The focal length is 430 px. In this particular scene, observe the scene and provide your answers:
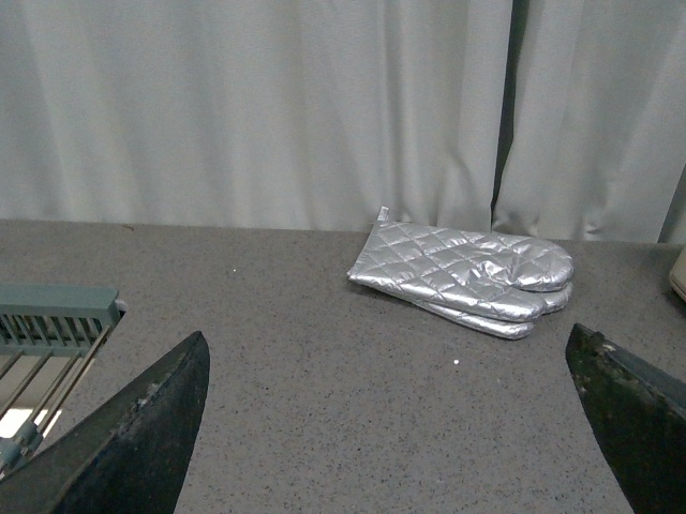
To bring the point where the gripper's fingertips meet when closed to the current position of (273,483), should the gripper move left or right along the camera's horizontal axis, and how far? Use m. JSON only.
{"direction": "left", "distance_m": 0.064}

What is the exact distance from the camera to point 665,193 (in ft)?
1.996

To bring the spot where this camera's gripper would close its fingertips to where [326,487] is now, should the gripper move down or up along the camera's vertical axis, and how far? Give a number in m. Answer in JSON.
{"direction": "down", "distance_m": 0.156}

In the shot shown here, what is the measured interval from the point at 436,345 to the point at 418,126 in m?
0.287

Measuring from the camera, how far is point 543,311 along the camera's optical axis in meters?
0.475

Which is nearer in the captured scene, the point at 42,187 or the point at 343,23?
the point at 343,23

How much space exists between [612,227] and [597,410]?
66.4 centimetres

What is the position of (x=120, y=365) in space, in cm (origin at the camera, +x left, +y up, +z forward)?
(22.5, -10.4, 43.0)

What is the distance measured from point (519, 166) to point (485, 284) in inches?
7.53

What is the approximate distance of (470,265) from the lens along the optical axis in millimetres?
520

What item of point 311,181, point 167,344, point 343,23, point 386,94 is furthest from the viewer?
point 311,181

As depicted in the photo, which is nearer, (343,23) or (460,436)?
(460,436)

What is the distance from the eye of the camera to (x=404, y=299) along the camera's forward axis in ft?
1.642

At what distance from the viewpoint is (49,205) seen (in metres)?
0.656

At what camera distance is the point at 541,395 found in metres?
0.410

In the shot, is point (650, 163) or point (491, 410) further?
point (650, 163)

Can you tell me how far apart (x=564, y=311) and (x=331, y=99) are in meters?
0.392

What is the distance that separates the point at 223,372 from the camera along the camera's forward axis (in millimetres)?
420

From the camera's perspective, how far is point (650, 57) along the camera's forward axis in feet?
1.694

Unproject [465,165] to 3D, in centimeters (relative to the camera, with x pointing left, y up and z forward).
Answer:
(-16.7, 13.3, 58.0)

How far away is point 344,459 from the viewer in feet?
1.144

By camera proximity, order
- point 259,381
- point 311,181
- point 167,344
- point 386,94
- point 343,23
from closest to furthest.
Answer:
1. point 259,381
2. point 167,344
3. point 343,23
4. point 386,94
5. point 311,181

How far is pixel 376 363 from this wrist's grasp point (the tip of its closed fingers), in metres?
0.346

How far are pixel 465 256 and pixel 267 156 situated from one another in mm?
300

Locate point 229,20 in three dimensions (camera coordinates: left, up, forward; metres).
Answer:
(0.135, 0.290, 0.507)

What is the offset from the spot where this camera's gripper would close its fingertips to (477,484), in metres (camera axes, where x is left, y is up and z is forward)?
(-0.096, -0.156, 0.233)

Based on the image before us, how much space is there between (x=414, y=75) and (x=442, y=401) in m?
0.384
